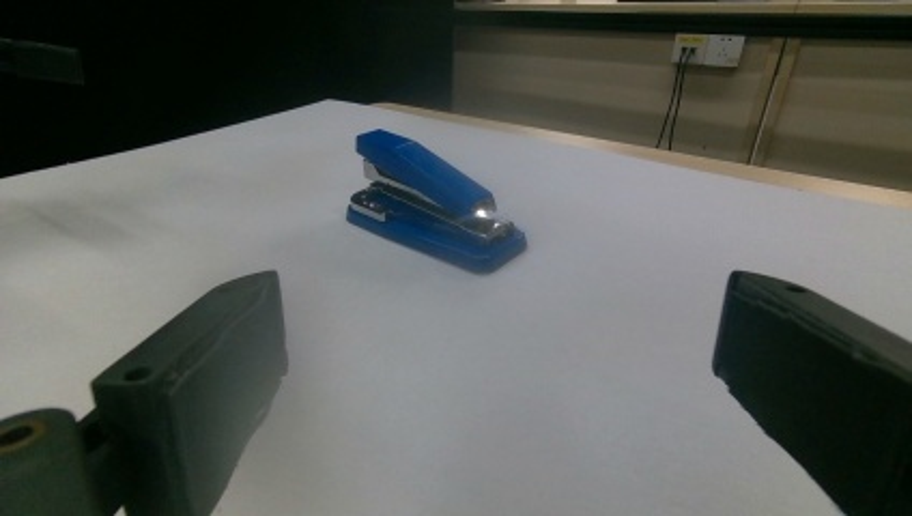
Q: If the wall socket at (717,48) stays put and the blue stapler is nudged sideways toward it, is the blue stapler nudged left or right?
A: right
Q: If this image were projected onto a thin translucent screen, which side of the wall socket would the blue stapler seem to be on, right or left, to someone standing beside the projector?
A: left
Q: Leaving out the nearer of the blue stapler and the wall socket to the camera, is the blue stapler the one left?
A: no
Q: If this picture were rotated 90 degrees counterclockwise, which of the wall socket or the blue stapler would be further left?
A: the wall socket
